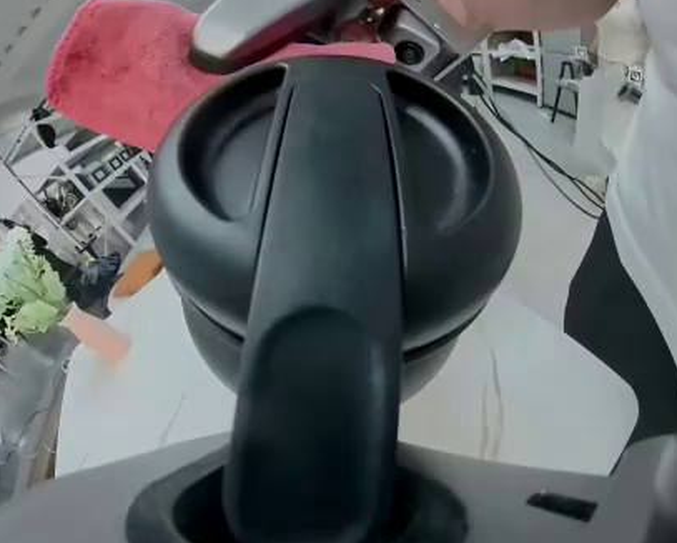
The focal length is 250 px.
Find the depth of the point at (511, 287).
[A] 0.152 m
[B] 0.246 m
[B] 0.246 m

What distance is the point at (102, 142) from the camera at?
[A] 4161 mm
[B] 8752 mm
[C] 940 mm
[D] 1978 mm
[D] 1978 mm

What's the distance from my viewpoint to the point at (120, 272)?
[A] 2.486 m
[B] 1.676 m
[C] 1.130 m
[B] 1.676 m

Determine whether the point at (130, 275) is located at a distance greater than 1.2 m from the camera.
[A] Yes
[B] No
[A] Yes

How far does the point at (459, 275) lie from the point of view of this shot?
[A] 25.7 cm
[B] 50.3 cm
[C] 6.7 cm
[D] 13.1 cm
[C] 6.7 cm

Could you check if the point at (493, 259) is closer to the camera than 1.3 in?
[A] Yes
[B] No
[B] No

